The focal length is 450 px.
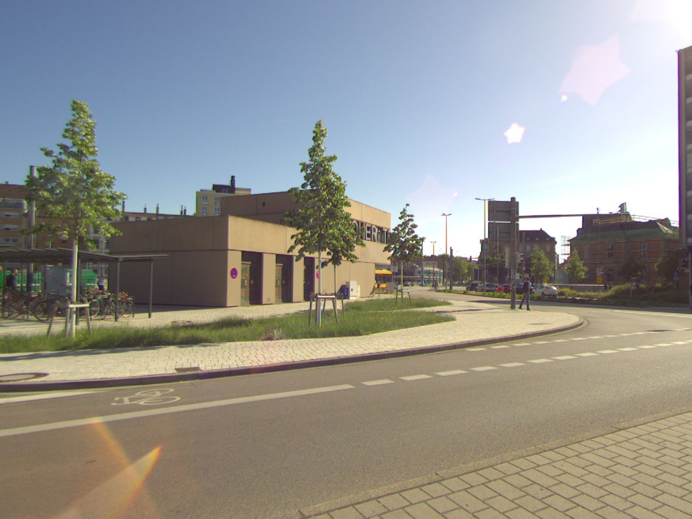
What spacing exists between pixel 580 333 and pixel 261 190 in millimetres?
26385

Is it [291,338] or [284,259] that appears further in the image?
[284,259]

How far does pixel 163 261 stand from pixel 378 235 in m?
21.0

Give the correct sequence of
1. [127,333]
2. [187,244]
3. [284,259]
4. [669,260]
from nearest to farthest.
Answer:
[127,333], [187,244], [284,259], [669,260]

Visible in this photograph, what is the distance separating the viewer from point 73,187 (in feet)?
37.0

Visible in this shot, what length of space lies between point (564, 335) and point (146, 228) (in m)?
22.8

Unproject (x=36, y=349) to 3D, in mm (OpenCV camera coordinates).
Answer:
(-6530, 1839, 9984)

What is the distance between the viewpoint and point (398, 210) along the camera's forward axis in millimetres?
26340

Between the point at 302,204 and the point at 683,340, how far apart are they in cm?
1007

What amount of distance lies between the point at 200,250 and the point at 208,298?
98.2 inches

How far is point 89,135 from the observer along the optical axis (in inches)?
479

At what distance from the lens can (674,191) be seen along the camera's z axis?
233 feet

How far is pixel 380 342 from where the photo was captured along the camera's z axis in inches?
389

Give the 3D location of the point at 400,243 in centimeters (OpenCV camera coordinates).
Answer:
(321, -93, 2634)

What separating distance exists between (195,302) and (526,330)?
17965mm

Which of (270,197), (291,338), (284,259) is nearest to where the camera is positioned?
(291,338)

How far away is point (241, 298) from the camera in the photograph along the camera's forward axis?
25043 mm

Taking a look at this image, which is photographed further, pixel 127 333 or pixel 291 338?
pixel 127 333

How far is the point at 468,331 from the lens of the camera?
1165 cm

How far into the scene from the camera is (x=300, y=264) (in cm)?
2966

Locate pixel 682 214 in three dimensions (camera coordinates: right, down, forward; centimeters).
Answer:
(5409, -707, 7023)

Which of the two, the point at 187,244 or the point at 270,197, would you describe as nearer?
the point at 187,244

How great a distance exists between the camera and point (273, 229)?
27133 millimetres
